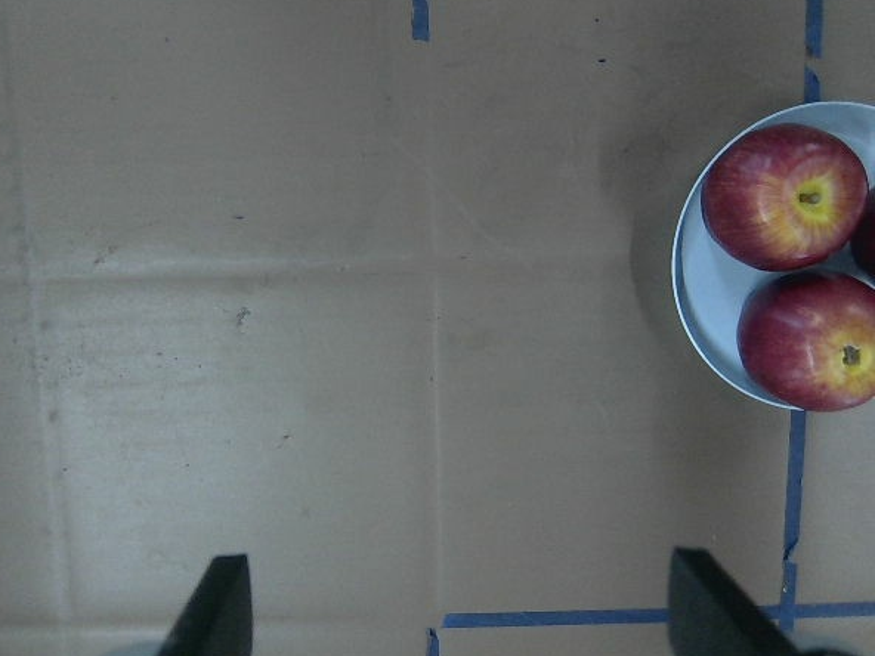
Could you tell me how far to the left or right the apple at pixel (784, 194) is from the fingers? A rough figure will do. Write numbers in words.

right eighteen centimetres

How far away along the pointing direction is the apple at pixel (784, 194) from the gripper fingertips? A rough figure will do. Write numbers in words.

twenty centimetres

